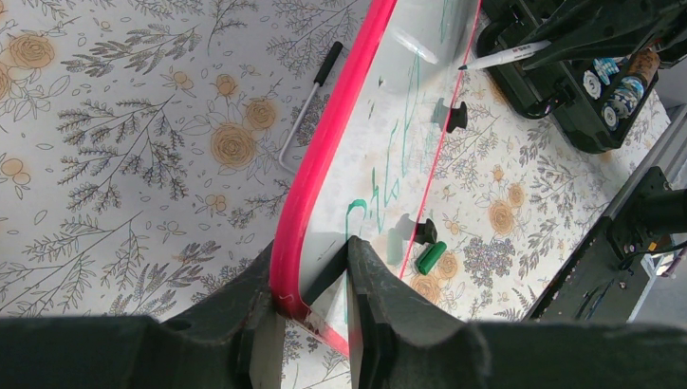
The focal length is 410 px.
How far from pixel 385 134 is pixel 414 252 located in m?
0.286

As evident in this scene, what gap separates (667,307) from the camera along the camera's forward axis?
0.630 m

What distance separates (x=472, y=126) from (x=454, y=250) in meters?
0.156

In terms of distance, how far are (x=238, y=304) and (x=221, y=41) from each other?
1.087ft

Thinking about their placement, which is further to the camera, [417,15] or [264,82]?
[264,82]

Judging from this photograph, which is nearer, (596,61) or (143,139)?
(143,139)

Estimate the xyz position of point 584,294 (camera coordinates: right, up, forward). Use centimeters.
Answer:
(31.7, -13.2, 54.3)

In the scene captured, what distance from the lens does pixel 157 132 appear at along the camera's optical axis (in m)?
0.321

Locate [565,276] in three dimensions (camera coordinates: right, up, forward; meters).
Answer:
(0.285, -0.106, 0.533)

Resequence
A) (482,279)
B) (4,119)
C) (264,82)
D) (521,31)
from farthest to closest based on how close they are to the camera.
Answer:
1. (521,31)
2. (482,279)
3. (264,82)
4. (4,119)

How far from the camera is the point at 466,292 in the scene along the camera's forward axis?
1.470ft

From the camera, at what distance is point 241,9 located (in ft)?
1.233

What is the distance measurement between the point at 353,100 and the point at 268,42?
1.021 feet

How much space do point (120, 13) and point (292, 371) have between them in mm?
327

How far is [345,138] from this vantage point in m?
0.111

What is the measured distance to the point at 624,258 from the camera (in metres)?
0.590

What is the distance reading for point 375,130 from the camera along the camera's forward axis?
0.454 ft

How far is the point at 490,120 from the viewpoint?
51.7 centimetres

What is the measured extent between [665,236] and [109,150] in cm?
73.8

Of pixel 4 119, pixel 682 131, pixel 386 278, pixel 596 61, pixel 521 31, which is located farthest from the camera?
pixel 682 131

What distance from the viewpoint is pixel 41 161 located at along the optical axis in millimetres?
278

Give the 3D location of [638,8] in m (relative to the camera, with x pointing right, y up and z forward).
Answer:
(0.181, 0.114, 0.256)

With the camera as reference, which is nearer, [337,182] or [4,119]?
[337,182]
